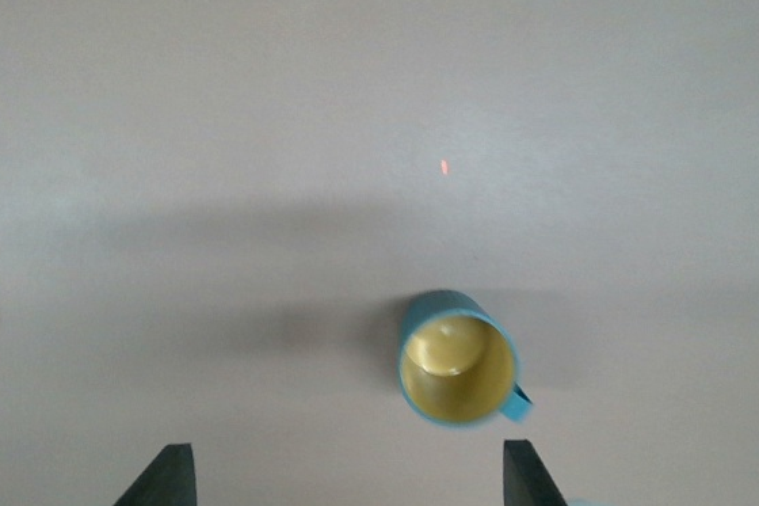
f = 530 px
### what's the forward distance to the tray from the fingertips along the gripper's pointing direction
Can't see any tray

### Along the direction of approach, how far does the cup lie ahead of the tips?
26.7 centimeters

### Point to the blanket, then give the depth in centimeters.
Not in view

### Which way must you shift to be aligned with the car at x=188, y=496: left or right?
Can't see any car

